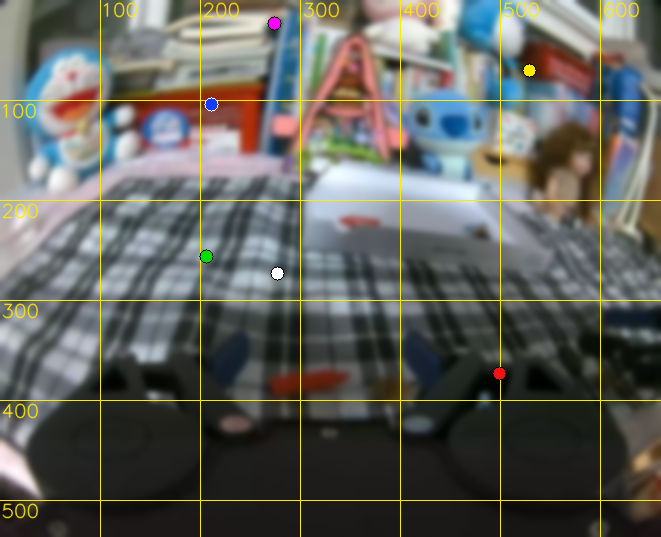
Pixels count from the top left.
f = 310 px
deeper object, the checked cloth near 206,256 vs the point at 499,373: The checked cloth near 206,256.
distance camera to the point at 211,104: 19.1 inches.
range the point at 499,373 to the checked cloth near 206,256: 9.9 inches.
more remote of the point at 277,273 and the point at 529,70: The point at 529,70.
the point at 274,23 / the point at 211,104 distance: 7.7 inches.
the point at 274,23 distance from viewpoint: 17.3 inches.
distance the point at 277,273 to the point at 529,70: 32.1 inches.
